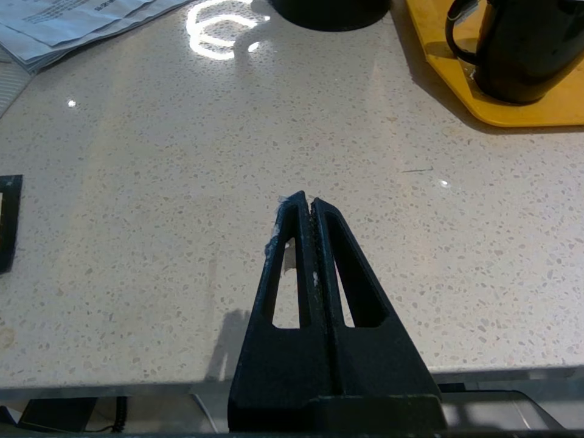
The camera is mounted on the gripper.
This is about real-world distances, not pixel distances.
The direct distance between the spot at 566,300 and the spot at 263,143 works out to 24 centimeters.
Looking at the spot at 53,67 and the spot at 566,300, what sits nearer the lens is the spot at 566,300.
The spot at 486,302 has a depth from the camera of 25 centimeters.
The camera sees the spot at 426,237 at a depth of 28 centimeters.
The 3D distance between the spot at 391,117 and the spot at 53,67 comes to 33 centimeters.
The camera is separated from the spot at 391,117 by 35 centimeters.
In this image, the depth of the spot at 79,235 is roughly 27 centimeters.
